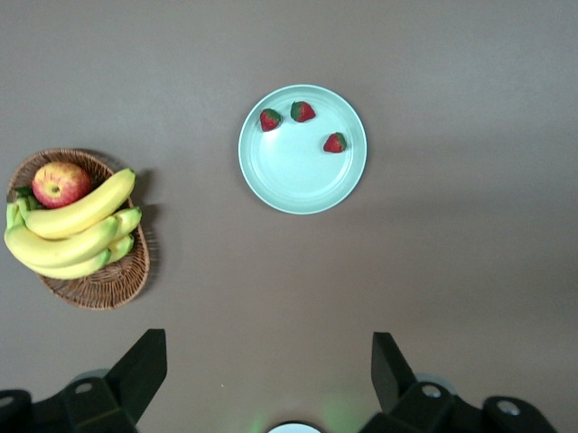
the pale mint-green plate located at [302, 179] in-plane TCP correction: 2.6 cm to the right / 9.2 cm up
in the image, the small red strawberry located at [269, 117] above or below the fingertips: above
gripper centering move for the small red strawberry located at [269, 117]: 2.4 cm to the left / 18.4 cm up
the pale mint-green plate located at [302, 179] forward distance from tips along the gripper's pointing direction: 41.9 cm
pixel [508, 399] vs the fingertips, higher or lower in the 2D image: lower
